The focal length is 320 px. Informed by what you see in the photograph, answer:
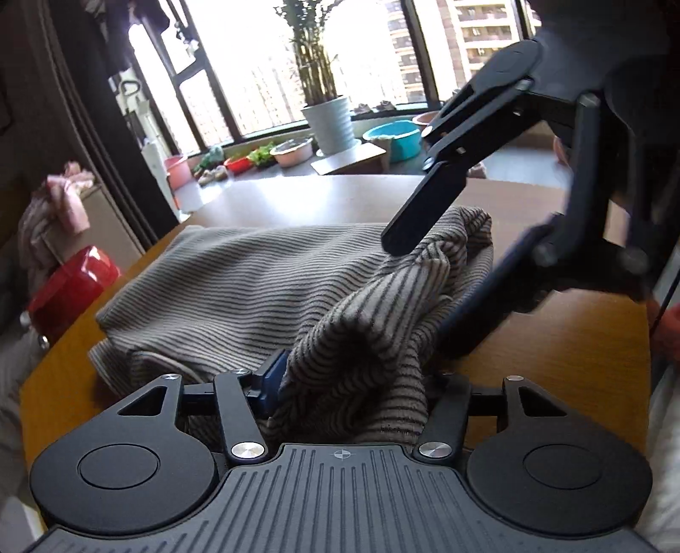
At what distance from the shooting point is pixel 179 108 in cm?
298.9

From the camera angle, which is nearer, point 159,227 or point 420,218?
point 420,218

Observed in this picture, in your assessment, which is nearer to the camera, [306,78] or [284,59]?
[306,78]

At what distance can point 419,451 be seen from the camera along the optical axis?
0.206ft

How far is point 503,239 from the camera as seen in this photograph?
225 mm

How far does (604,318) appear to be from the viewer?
147mm

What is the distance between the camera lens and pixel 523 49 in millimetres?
105

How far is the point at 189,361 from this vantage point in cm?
16.6

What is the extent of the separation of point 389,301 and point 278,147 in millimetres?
2568

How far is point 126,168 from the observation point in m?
1.15

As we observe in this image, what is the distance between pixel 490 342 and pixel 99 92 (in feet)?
5.51

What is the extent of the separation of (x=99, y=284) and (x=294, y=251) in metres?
0.54

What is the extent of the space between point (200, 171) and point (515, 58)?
3.64 meters

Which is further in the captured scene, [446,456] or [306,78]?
[306,78]

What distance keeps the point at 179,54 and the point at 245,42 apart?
3.205ft

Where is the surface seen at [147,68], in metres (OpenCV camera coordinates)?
(-2.358, -2.585, 2.681)

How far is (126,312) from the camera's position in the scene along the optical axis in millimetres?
229

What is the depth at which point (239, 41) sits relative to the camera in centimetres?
209.1

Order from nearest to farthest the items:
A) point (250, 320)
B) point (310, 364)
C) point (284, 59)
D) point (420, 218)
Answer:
point (310, 364), point (420, 218), point (250, 320), point (284, 59)

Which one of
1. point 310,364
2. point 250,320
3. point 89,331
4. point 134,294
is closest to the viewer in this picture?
point 310,364

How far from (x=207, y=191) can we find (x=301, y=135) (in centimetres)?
97.4

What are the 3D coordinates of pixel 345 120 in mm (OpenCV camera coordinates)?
(30, -1031, 1869)

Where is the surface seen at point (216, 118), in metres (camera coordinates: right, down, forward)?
(-1.313, -1.717, 2.880)
